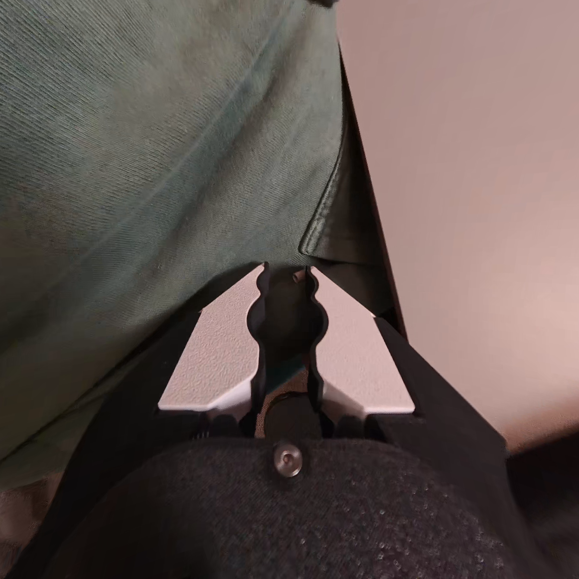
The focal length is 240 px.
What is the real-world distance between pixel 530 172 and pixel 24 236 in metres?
0.183

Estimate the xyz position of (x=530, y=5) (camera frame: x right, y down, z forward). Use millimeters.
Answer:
(102, -120, 103)

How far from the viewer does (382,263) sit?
5.40 inches

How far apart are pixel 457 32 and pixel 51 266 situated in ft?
0.639

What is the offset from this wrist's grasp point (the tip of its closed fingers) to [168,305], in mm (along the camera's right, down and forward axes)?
(-58, 22, -36)

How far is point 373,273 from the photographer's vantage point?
5.46 inches

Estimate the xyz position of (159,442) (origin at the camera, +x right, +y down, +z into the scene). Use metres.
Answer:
(-0.030, 0.035, 0.056)

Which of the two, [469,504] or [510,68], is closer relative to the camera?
[469,504]

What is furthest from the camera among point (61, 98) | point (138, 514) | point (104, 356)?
point (104, 356)

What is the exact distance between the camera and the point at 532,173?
0.098 meters

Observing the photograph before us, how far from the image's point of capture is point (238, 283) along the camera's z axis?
0.113m

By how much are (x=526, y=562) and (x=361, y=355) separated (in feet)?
0.156

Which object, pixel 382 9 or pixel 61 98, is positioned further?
pixel 382 9

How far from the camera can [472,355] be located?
100 millimetres

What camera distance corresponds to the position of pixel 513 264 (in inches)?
3.84

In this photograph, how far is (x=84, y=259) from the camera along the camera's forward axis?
0.087 metres

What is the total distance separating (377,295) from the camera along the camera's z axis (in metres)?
0.134

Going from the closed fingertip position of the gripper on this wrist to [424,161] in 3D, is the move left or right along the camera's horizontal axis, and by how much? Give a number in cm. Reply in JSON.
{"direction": "right", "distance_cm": 6.2}

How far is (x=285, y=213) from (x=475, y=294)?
0.312 feet

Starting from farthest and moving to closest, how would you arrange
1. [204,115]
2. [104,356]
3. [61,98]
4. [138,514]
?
[104,356] > [204,115] > [61,98] > [138,514]

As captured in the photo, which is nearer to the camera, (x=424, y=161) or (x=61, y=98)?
(x=61, y=98)

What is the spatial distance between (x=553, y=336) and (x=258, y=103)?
151 millimetres

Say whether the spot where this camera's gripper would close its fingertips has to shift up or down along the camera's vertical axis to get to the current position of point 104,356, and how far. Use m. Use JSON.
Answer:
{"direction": "down", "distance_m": 0.046}

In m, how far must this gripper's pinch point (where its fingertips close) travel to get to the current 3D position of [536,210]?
0.114

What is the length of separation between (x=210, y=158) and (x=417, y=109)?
99mm

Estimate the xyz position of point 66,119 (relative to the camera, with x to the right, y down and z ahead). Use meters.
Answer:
(-0.063, -0.048, 0.069)

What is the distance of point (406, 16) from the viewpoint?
0.120m
